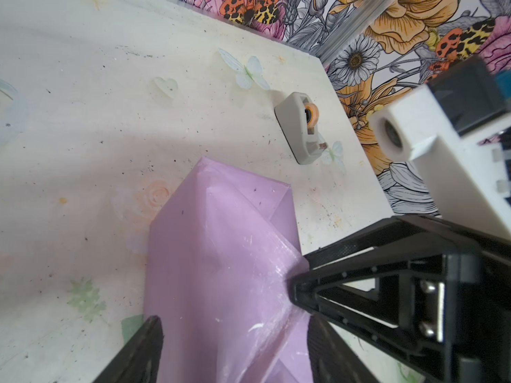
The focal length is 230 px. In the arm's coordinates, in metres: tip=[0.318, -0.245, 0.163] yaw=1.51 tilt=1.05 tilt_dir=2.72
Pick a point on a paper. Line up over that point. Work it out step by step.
Paper: pixel (218, 266)
Where the gripper would land: (212, 330)
Gap right in the picture ≈ 0.002 m
Gap up in the picture ≈ 0.028 m
Picture right, in the arm's axes = (cos(yaw), sin(yaw)) = (cos(1.51), sin(1.51)) = (0.061, 0.998)
Picture up, in the arm's axes = (-sin(yaw), cos(yaw)) = (-0.998, 0.061)
Move = gap right × picture right + gap up × picture up = 0.002 × (0.061, 0.998) + 0.028 × (-0.998, 0.061) = (-0.028, 0.004) m
New position = tip + move = (0.318, -0.245) + (-0.028, 0.004) = (0.290, -0.241) m
Distance to move = √((-0.028)² + 0.004²) = 0.028 m
Lined up already (within 0.02 m)? 0.028 ≥ 0.02, so no
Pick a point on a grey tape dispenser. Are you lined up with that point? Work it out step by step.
Grey tape dispenser: pixel (298, 126)
Where the gripper would land: (212, 330)
Gap right in the picture ≈ 0.206 m
Gap up in the picture ≈ 0.300 m
Picture right, in the arm's axes = (cos(yaw), sin(yaw)) = (cos(1.51), sin(1.51)) = (0.061, 0.998)
Picture up, in the arm's axes = (-sin(yaw), cos(yaw)) = (-0.998, 0.061)
Move = gap right × picture right + gap up × picture up = 0.206 × (0.061, 0.998) + 0.300 × (-0.998, 0.061) = (-0.287, 0.224) m
New position = tip + move = (0.318, -0.245) + (-0.287, 0.224) = (0.031, -0.021) m
Distance to move = √((-0.287)² + 0.224²) = 0.364 m
Lined up (within 0.02 m)? 0.364 ≥ 0.02, so no
